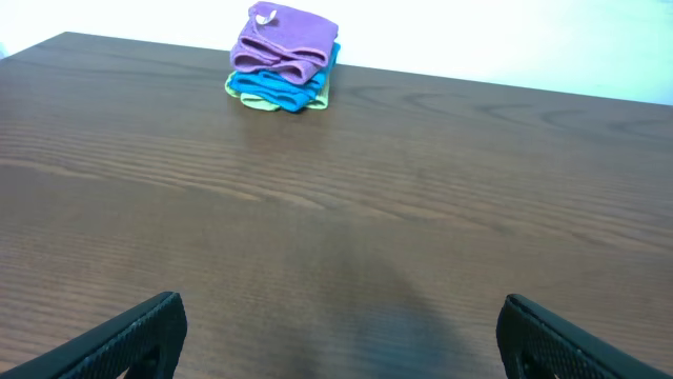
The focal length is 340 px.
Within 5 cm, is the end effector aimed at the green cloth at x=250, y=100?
No.
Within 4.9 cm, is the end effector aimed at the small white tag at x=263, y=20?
No.
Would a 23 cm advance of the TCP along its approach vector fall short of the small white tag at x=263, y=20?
Yes.
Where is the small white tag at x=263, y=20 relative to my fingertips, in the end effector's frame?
9.1 cm to the left; 7.5 cm up; 38.4 cm forward.
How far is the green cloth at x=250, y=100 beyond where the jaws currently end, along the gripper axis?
38.2 cm.
